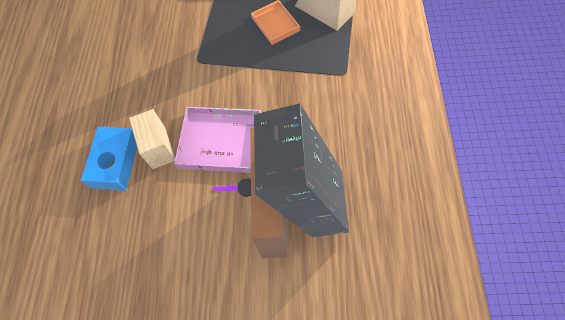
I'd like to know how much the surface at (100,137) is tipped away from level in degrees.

0 degrees

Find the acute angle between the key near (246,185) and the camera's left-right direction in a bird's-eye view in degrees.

10 degrees

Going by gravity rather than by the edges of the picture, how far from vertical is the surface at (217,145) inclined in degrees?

90 degrees

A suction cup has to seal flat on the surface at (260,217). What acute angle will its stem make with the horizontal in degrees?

90 degrees

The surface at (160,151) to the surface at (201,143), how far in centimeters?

6 cm

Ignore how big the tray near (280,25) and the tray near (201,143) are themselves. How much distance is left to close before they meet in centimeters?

13 cm

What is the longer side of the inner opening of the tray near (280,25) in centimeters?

6 cm

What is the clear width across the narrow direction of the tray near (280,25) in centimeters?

5 cm

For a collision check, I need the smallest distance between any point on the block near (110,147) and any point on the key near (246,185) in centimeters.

12 cm

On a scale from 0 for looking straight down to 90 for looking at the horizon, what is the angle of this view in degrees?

25 degrees

